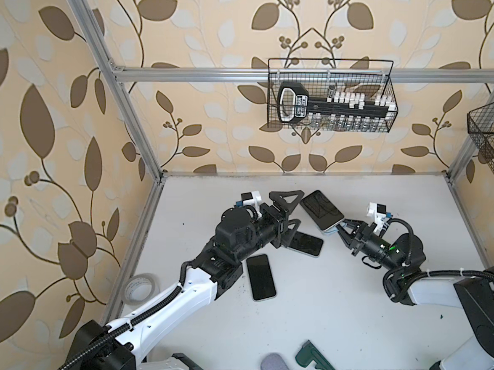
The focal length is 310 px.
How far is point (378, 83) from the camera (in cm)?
93.3
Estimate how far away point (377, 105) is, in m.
0.84
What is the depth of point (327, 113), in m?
0.87
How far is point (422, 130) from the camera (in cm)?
110.3
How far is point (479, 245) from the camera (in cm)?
107.2
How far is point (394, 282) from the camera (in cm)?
71.8
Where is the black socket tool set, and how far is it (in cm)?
(337, 110), 85.0 cm
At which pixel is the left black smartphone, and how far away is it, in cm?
(262, 281), 93.1 cm
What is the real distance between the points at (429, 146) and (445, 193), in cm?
18.8
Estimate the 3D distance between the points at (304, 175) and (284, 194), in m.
0.60
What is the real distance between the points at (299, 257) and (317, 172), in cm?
41.3
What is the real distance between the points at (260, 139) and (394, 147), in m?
0.50
